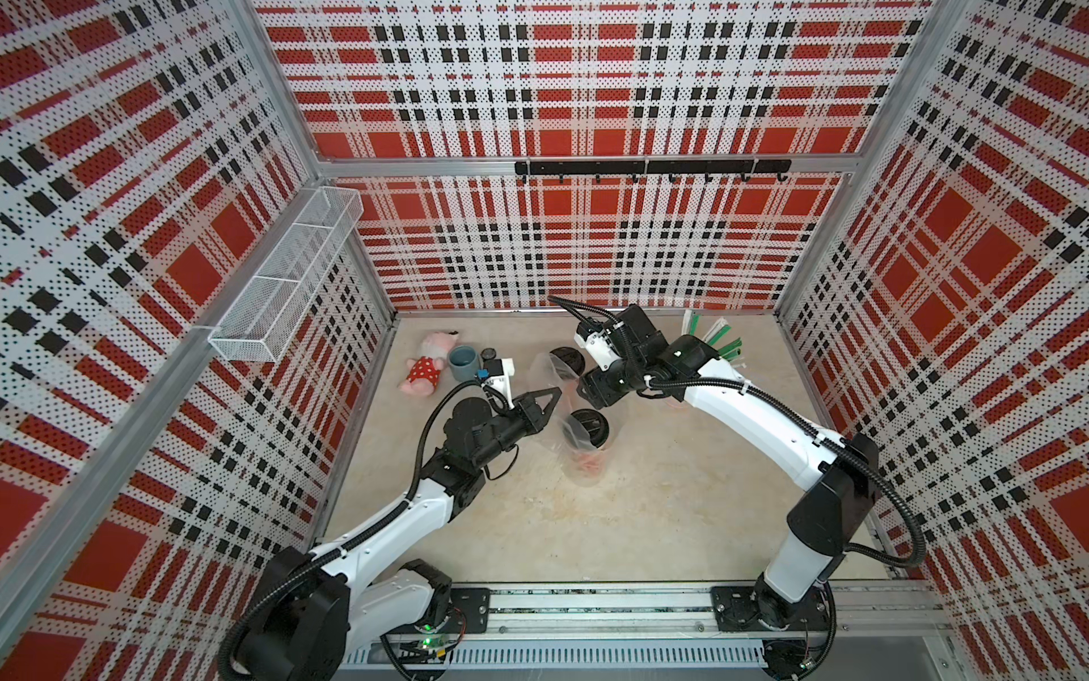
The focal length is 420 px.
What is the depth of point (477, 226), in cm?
106.0
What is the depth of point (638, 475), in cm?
92.2
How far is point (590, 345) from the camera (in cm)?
72.2
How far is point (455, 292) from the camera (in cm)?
123.8
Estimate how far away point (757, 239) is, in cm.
109.7
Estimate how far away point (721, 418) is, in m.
0.532
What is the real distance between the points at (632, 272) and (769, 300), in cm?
42.5
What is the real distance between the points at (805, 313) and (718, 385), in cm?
81.7
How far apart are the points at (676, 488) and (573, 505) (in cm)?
22.6
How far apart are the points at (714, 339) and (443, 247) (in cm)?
73.3
